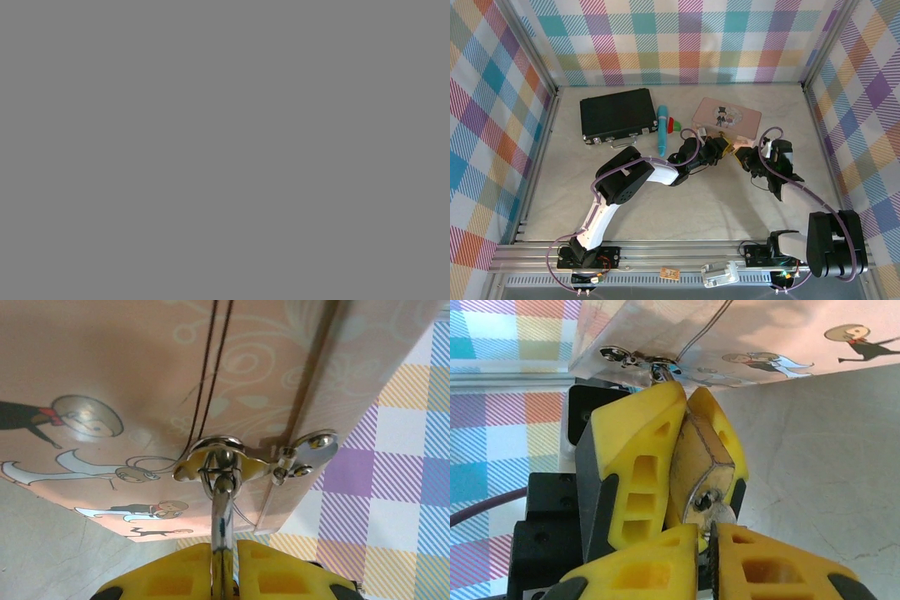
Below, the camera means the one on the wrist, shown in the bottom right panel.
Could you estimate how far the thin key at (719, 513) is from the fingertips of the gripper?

Looks like 1.7 centimetres.

